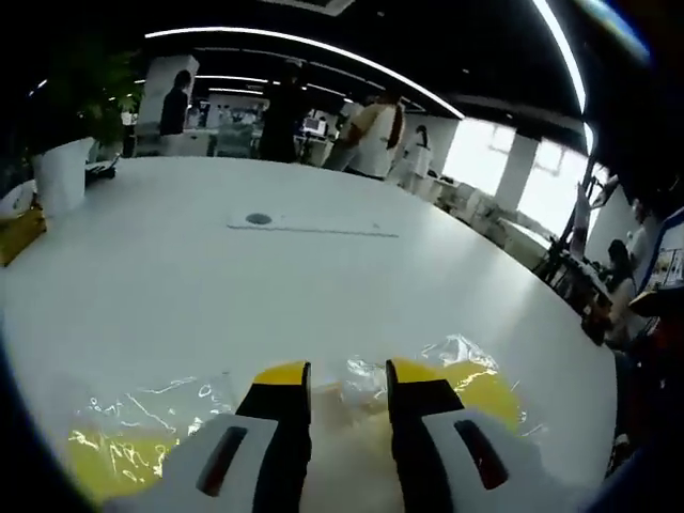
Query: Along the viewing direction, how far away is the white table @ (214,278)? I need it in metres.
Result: About 0.191 metres from the camera.
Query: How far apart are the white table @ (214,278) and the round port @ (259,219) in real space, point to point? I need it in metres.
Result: About 0.153 metres apart.
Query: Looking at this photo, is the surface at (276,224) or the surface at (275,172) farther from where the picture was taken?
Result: The surface at (275,172) lies farther out.
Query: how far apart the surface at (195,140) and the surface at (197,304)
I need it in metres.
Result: roughly 2.979 metres
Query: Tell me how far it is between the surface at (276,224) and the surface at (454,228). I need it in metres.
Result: I'd say 0.550 metres.
